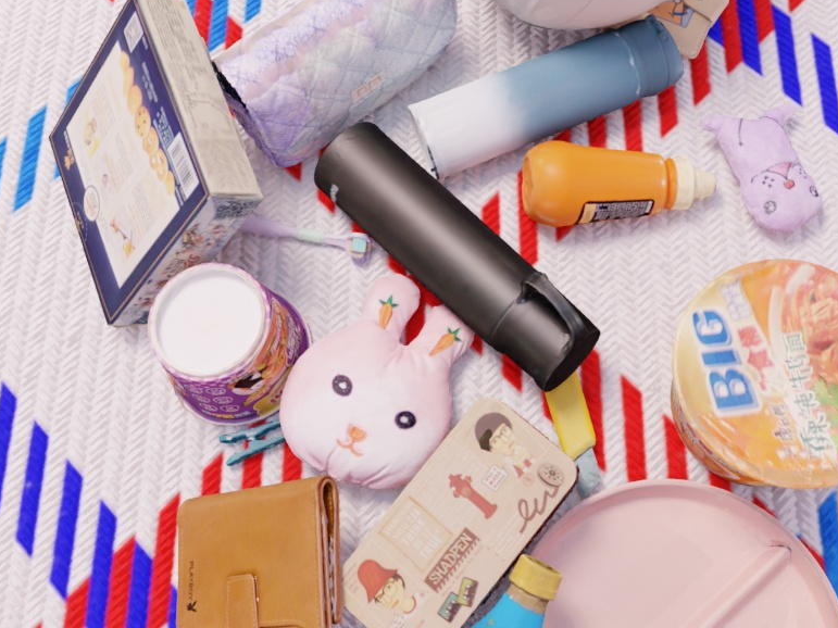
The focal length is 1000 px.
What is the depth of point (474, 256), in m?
0.697
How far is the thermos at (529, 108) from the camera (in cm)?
79.4
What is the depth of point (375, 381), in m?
0.698
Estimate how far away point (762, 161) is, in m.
0.761
